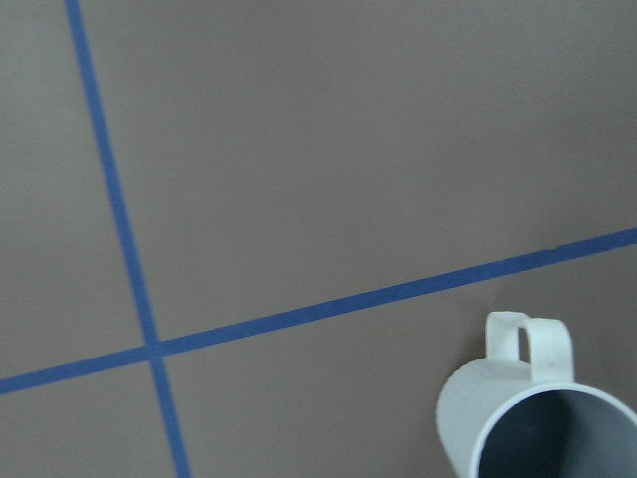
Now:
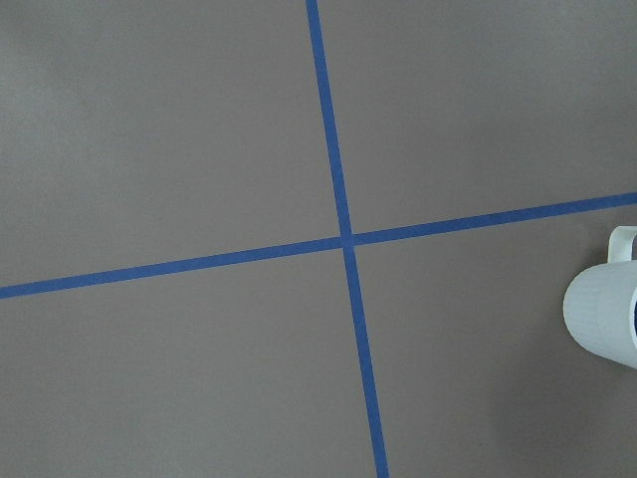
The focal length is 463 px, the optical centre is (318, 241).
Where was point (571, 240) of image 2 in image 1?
[439, 326]
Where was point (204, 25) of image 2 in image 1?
out of view
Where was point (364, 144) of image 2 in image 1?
[168, 224]
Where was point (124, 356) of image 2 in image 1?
out of view
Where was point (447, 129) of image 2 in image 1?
[270, 196]
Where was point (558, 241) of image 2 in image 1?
[422, 329]
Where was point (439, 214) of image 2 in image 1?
[268, 307]
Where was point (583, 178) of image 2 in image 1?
[449, 244]
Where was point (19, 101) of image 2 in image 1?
out of view
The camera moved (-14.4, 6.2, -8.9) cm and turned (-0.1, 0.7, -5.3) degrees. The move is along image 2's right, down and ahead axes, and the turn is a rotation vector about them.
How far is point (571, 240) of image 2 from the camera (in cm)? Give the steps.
Same point in image 1: (439, 326)
Lens distortion: small
Corrected for the turn = (439, 326) rotated by (0.1, -0.7, 5.3) degrees = (425, 335)
Disparity in x = 425 - 571 = -146 px
Pixels from centre = 425 - 318 = 107 px
Depth = (focal length * move right - pixels from centre * move ahead) / disparity = (463 * (-14.4) - 107 * (-8.9)) / (-146) = (-6667.2 - (-952.3)) / (-146) = -5714.9 / (-146) = 39.1 cm
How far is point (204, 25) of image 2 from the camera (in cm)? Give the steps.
Same point in image 1: out of view, so can't triangulate
Estimated depth ~ 41.5 cm
